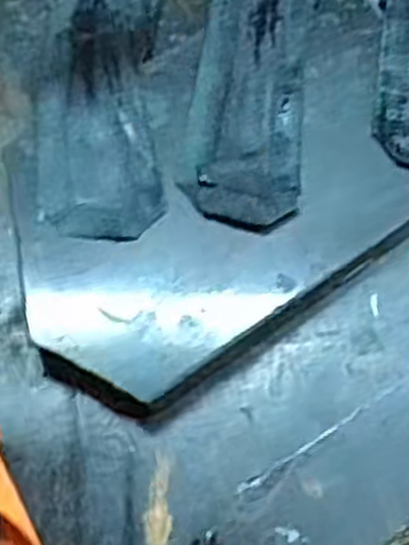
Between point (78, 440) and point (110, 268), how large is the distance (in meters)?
0.072

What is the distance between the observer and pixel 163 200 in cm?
37.8

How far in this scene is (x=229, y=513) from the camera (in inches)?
13.64

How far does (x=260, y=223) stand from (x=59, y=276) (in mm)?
85

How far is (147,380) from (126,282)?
0.043 m

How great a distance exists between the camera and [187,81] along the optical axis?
0.400 m

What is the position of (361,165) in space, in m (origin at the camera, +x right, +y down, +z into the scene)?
(0.068, -0.046, 0.386)

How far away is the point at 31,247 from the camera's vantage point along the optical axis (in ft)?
1.216

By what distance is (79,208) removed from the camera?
375 mm

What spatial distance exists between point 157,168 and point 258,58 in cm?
7.1

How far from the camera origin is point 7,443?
36.2 cm

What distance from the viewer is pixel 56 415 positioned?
0.367 metres

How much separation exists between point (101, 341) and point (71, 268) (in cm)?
3.5

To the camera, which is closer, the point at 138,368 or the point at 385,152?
the point at 138,368

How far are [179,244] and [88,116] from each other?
72 millimetres

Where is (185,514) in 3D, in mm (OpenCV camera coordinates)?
(-8, 96, 347)

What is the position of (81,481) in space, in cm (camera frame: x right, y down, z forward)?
(-4.9, 8.4, 35.5)

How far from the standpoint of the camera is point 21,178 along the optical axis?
0.384 metres

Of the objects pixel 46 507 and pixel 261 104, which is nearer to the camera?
pixel 46 507

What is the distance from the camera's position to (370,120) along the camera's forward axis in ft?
1.292
